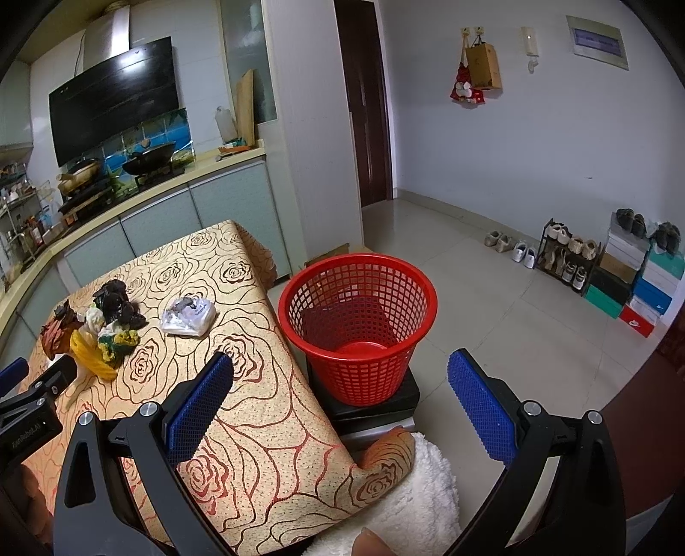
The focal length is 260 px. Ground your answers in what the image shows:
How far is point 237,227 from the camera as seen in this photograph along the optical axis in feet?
2.051

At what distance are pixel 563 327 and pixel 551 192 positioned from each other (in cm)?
86.9

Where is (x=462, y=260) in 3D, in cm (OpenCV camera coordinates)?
(75.5, -12.7, 151.1)

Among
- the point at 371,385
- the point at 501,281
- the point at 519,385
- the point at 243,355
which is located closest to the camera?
the point at 243,355

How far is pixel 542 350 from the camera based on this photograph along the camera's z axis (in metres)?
0.892

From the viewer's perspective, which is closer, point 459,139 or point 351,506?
point 351,506

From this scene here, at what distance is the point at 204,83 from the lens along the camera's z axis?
1120mm

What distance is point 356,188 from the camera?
1171 mm

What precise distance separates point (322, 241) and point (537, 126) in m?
1.521

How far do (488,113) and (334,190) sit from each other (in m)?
1.292

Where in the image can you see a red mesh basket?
(357,325)

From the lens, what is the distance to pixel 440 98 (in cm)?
154.9

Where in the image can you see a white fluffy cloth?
[406,505]

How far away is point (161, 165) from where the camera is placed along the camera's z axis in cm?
105.1

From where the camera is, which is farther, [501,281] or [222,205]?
[501,281]

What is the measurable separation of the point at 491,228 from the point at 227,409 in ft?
6.755

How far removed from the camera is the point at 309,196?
1062mm

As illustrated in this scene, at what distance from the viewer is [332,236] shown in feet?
4.043

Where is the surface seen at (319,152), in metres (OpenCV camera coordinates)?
(-0.086, -0.521, 0.985)
